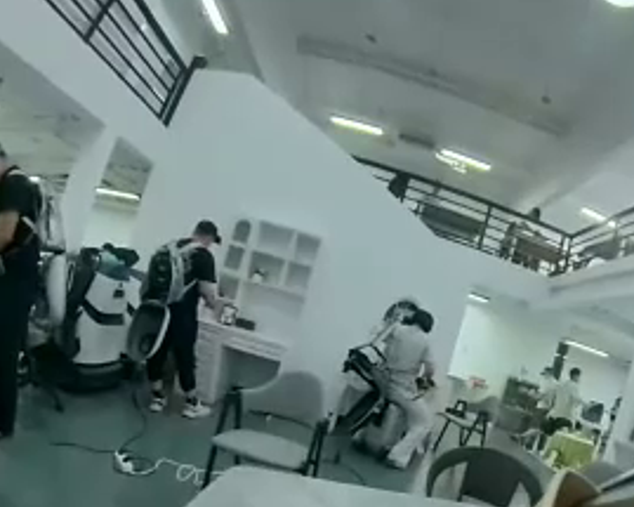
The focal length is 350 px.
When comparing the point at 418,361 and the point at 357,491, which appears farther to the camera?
the point at 418,361

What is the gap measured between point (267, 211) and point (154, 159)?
166.5 cm

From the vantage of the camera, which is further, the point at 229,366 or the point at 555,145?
the point at 555,145

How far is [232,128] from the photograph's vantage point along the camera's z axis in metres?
4.29

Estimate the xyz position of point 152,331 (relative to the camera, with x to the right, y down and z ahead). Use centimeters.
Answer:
(-125.4, 52.3, 265.7)

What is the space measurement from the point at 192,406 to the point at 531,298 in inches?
186.89

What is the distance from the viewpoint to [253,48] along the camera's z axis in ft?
19.66

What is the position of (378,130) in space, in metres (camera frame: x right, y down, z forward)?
(1.266, -2.766, 8.127)

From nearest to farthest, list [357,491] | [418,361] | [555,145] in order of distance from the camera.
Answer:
[357,491] < [418,361] < [555,145]

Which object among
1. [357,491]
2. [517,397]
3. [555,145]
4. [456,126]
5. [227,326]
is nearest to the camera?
[357,491]

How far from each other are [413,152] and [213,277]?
676.3cm

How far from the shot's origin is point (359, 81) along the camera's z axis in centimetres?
722.9

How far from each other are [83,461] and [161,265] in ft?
4.82

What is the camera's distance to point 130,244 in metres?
4.15

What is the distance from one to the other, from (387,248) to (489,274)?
2106 mm

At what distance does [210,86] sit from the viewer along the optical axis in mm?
4546

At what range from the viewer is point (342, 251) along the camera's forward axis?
377.9 centimetres

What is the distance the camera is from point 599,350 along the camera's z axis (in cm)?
479.2

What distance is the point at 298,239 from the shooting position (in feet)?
12.55

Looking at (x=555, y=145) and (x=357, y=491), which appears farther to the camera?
(x=555, y=145)

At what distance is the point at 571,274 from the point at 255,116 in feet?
14.66

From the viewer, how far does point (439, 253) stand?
3.81 m

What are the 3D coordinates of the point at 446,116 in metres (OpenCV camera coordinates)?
(2.430, -2.844, 6.995)
